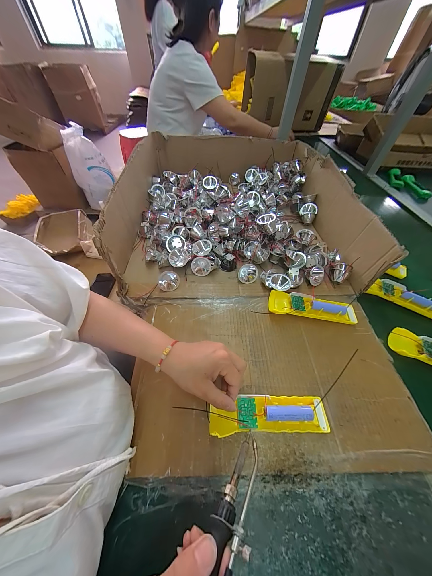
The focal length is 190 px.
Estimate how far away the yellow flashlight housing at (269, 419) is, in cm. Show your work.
Edge pixels: (208, 417), (325, 413)
Actual span ≈ 15.9 cm
Span in the image = √((325 - 208)² + (417 - 413)²) = 117 px
Distance = focal length · actual span / span in the image = 190 · 15.9 / 117 = 25.8 cm
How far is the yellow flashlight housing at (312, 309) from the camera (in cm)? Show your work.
Edge pixels: (267, 302), (356, 315)
Actual span ≈ 18.0 cm
Span in the image = √((356 - 267)² + (315 - 302)²) = 90 px
Distance = focal length · actual span / span in the image = 190 · 18.0 / 90 = 38.0 cm
